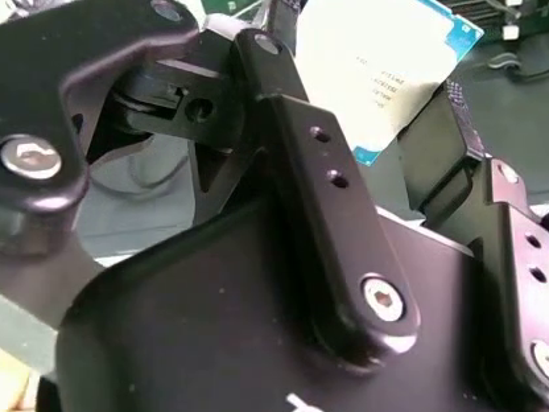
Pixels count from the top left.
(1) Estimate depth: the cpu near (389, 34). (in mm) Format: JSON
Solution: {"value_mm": 127}
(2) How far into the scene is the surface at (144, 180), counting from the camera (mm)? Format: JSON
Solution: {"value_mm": 299}
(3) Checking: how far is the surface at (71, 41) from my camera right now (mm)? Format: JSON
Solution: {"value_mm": 79}
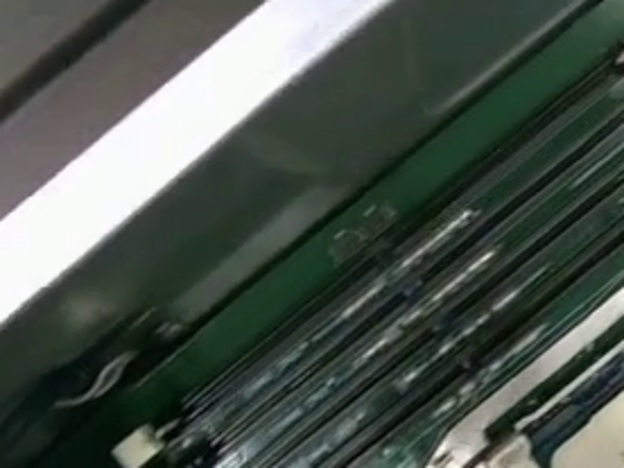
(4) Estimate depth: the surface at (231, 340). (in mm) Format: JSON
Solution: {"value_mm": 208}
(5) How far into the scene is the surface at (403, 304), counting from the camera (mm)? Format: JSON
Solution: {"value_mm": 199}
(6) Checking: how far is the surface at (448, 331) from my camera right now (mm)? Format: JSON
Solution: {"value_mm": 198}
